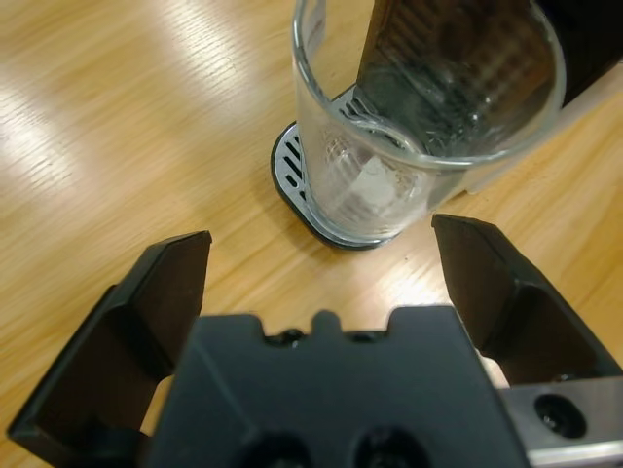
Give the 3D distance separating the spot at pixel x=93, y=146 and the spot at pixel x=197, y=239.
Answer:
~124 millimetres
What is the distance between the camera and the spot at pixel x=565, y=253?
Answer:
~185 millimetres
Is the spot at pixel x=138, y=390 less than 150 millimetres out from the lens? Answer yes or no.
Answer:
yes
